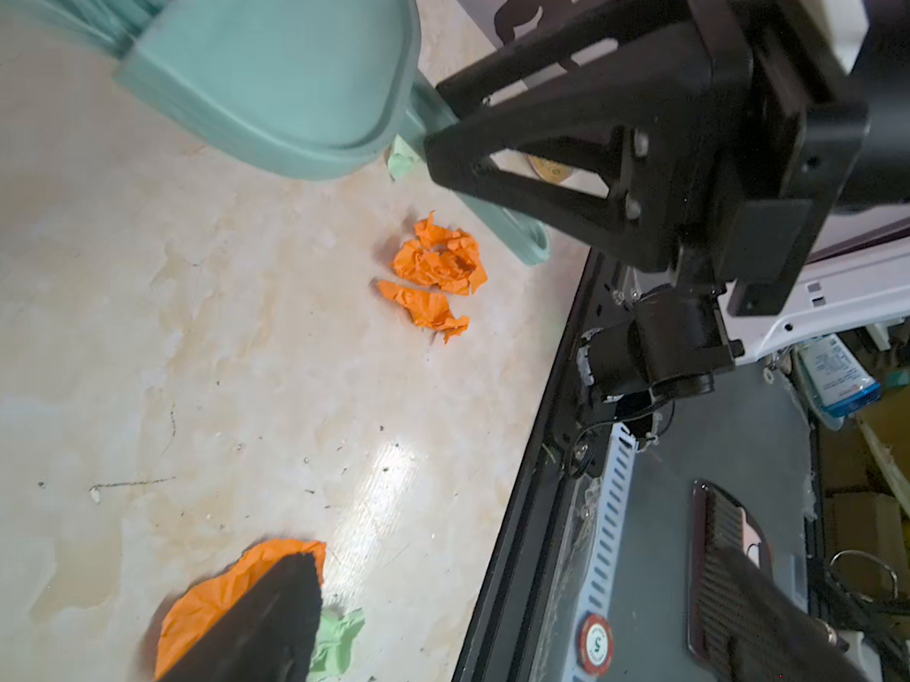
Input: Which side, right or left, should the arm veer to avoid clipping the teal plastic dustpan seen at (274, 56)?
Options: right | left
Output: right
Input: As the wrist camera sees it, which direction, right or left, takes the gripper away from contact with the teal plastic dustpan seen at (274, 56)?
Options: left | right
Output: right
